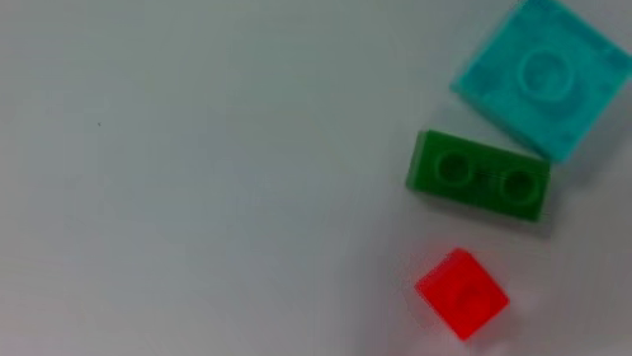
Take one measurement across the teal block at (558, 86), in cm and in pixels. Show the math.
True size ≈ 3.3 cm
Opposite edges: (492, 36), (599, 118)
Size in pixels = √((599 − 492)² + (118 − 36)²) = 135 px
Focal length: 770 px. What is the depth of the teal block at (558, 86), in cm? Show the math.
Depth = focal length × true size ÷ size in pixels = 770 × 3.3 ÷ 135 = 18.8 cm
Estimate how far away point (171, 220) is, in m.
0.20
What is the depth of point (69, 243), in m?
0.20
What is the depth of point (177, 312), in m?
0.20
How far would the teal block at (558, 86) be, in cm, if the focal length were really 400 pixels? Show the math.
Depth = focal length × true size ÷ size in pixels = 400 × 3.3 ÷ 135 = 9.8 cm
